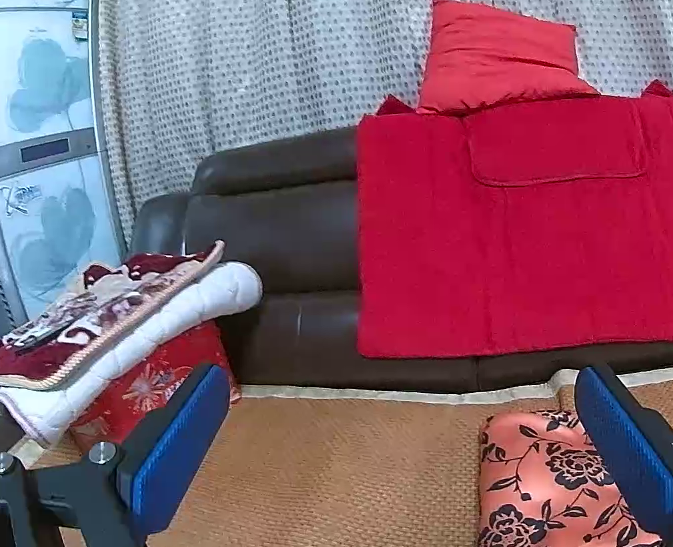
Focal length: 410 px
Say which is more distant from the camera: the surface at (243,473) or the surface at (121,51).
The surface at (121,51).
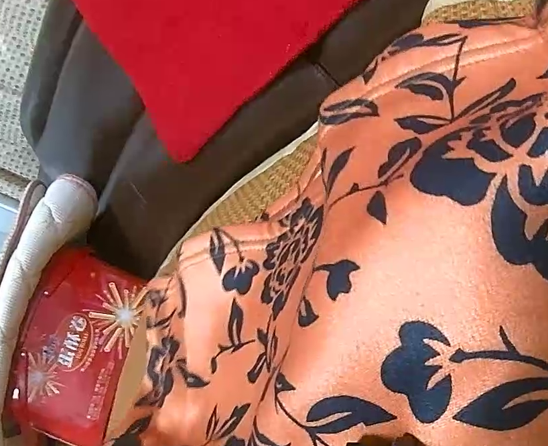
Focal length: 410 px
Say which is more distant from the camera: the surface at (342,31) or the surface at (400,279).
The surface at (342,31).
